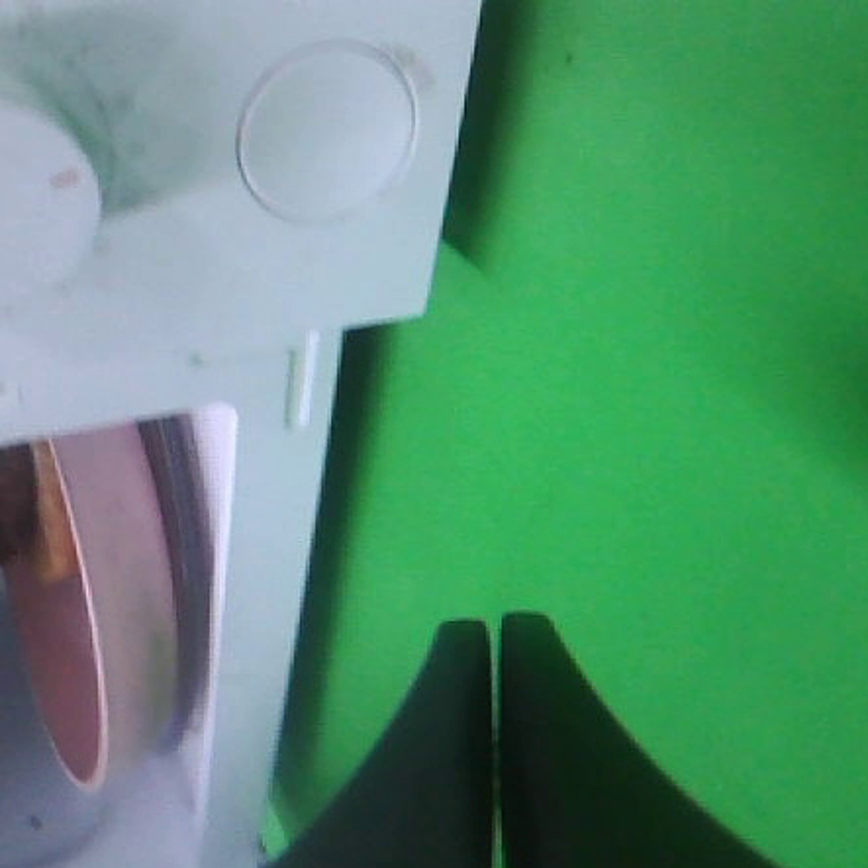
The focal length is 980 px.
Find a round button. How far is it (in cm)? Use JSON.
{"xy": [328, 132], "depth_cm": 17.3}
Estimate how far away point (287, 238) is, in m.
0.183
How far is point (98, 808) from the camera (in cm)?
43.9
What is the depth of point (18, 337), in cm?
17.3
